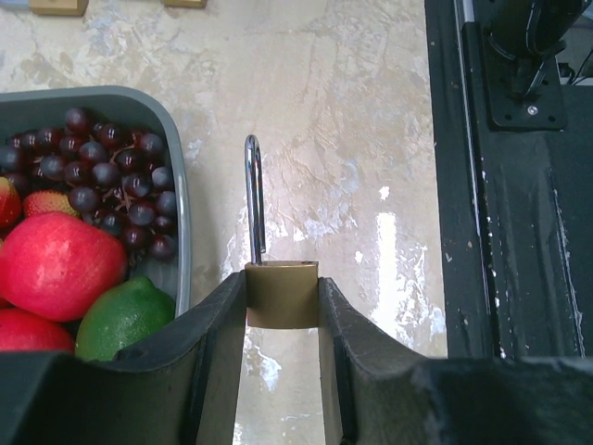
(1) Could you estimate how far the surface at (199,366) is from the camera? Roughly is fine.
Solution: The surface at (199,366) appears at a camera distance of 8 cm.
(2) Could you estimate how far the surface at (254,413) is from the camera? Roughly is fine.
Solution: The surface at (254,413) appears at a camera distance of 27 cm.
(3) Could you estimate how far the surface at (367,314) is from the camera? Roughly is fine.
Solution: The surface at (367,314) appears at a camera distance of 29 cm.
